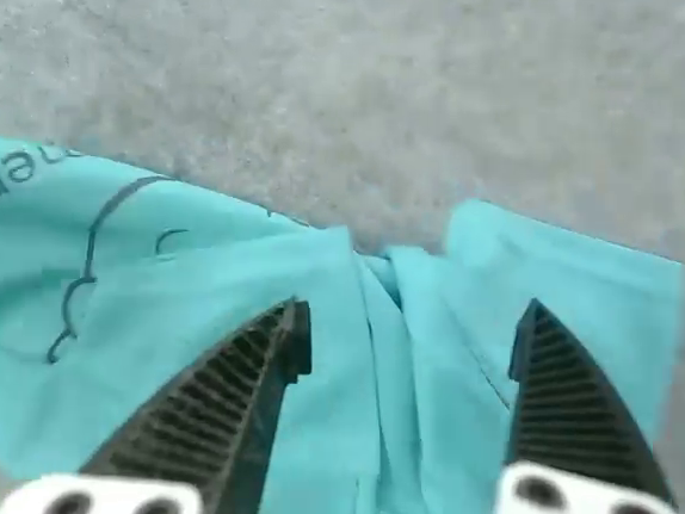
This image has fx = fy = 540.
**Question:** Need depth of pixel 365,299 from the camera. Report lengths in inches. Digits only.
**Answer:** 8.9

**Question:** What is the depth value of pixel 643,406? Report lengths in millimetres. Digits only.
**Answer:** 226

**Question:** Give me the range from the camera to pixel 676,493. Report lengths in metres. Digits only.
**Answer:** 0.225

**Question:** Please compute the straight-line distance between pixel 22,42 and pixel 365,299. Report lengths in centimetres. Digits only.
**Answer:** 19.8

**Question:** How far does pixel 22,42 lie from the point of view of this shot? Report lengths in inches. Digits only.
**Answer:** 9.8

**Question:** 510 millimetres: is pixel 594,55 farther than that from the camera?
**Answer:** No.

